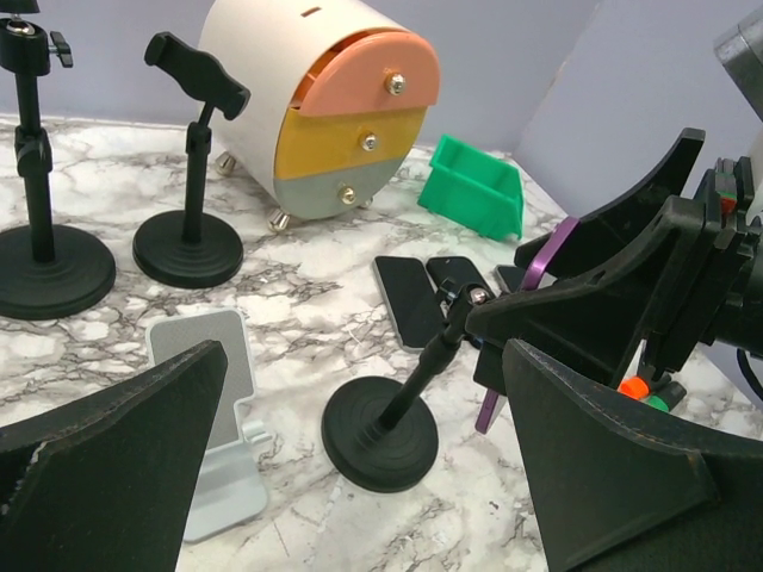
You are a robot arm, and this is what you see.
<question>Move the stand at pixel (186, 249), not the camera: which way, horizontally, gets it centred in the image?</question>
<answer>right</answer>
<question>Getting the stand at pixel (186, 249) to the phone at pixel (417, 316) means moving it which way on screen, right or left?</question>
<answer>right</answer>
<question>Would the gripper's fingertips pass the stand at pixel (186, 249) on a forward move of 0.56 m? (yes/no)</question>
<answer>Yes</answer>
